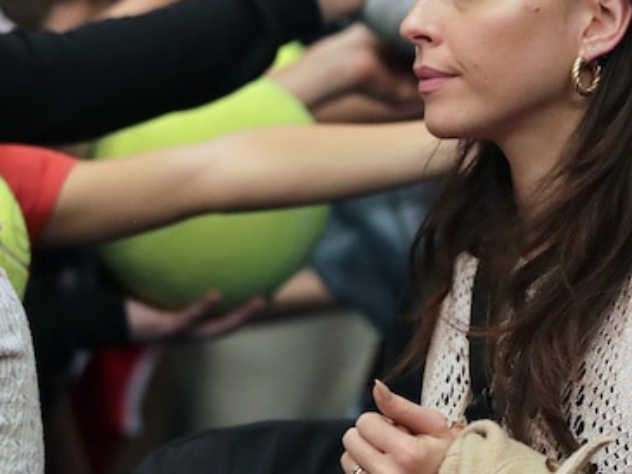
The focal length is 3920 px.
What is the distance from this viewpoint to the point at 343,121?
6.96m

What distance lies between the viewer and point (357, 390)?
851cm

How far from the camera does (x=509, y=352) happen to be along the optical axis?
433 centimetres

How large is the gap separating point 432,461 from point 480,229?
2.83ft

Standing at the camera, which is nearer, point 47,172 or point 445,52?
point 445,52

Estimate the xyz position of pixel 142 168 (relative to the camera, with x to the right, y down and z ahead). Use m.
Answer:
(-0.26, -0.10, 5.87)

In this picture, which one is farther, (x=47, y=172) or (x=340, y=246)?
(x=340, y=246)

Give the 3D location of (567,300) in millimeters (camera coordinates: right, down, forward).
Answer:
(271, 68, 4251)

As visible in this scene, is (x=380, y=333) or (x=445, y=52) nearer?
(x=445, y=52)

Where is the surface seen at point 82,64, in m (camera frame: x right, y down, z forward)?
(-0.35, -0.26, 5.88)

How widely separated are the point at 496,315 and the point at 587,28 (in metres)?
0.35

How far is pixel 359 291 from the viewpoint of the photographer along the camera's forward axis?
305 inches

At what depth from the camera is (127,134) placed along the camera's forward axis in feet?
21.5

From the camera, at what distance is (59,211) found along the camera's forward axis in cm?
583

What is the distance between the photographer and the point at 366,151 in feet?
18.9

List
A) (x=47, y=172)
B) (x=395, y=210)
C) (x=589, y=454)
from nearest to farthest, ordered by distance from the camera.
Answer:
(x=589, y=454) → (x=47, y=172) → (x=395, y=210)

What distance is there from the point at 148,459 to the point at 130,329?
6.53ft

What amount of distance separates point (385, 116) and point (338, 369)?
2.00 m

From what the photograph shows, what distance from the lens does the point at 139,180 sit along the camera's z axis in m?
5.86

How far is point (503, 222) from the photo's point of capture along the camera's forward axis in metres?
4.68

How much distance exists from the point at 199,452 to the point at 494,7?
26.1 inches

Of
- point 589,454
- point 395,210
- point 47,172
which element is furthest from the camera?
point 395,210

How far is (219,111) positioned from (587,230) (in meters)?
2.39
